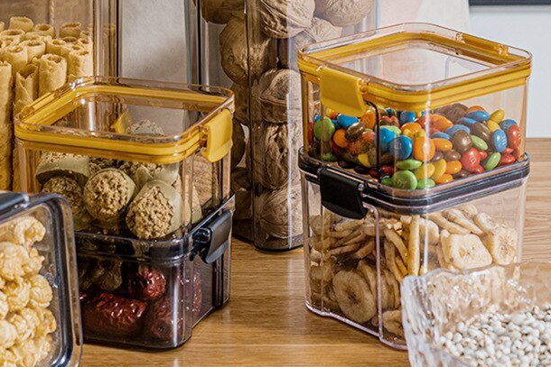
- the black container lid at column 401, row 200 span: 4.5 inches
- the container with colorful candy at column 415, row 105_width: 3.5 inches
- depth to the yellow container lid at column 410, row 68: 39.0 inches
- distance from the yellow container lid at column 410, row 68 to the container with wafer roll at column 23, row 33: 9.2 inches
